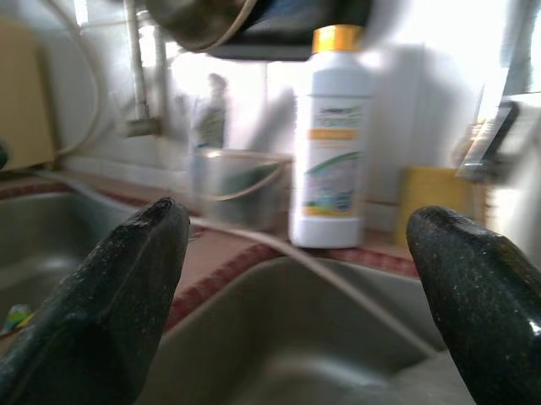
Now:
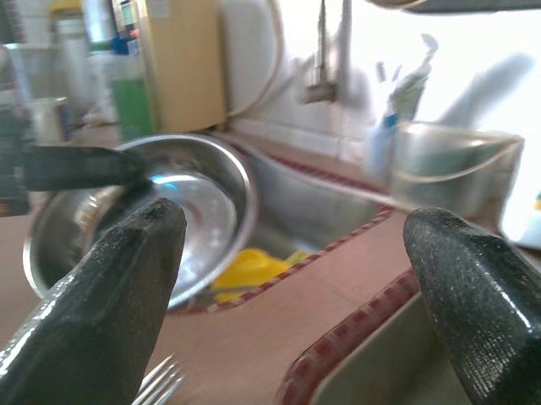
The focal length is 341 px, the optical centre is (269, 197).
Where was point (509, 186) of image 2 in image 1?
[292, 198]
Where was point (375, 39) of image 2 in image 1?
[188, 79]
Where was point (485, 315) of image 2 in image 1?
on the gripper
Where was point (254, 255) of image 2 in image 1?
hidden
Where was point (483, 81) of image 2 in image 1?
[272, 115]
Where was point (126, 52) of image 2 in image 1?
out of view
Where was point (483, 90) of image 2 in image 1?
[273, 123]
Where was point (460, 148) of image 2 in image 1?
[247, 169]
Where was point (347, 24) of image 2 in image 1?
[164, 66]
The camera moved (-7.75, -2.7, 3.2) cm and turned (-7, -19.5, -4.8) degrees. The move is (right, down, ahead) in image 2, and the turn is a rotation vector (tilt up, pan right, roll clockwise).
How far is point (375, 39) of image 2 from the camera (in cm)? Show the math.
Same point in image 1: (188, 79)
Lens distortion: small
With the camera's turn undone = (188, 79) rotated by (7, 19.5, 4.8) degrees = (317, 31)
Disparity in x = 317 − 375 = -58 px
Pixels from centre = 317 − 269 = 48 px
Depth = (focal length × move right − pixels from centre × move ahead) ÷ disparity = (341 × (-7.75) − 48 × 3.2) ÷ (-58) = (-2642.75 − 153.6) ÷ (-58) = -2796.35 ÷ (-58) = 48.2 cm
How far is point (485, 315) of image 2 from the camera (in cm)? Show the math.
Same point in image 1: it moves with the camera, so can't triangulate
Depth ≈ 6.4 cm
